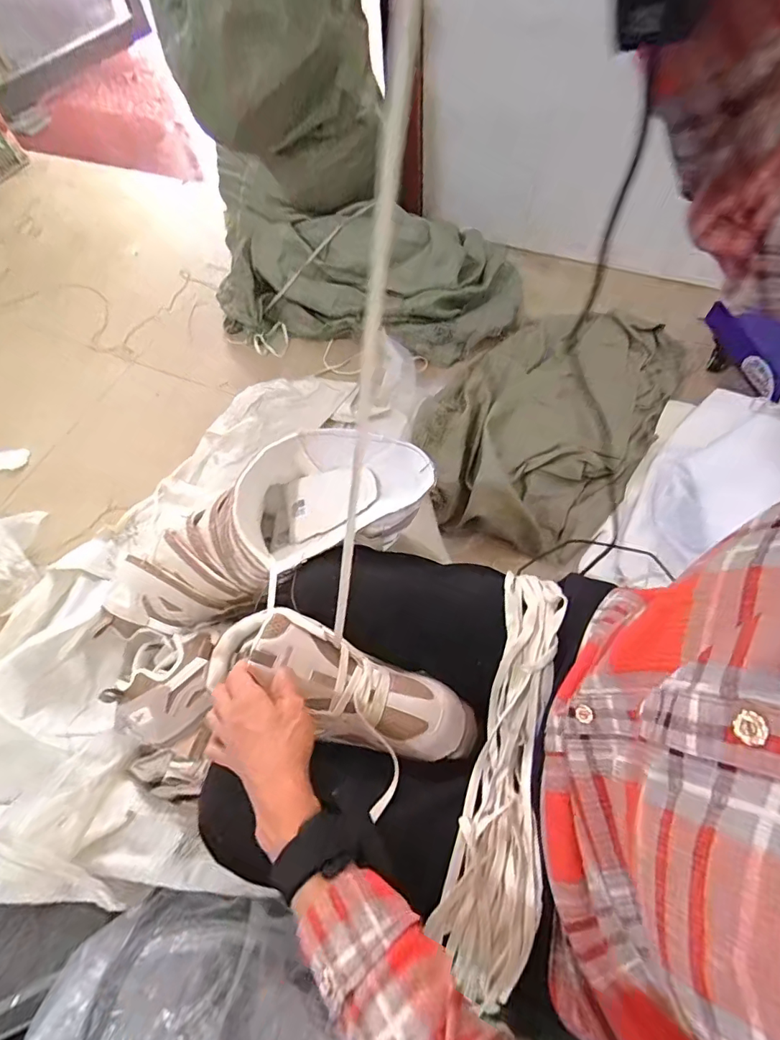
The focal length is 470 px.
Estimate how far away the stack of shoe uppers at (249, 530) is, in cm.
57.6
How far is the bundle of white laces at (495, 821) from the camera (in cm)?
41.3
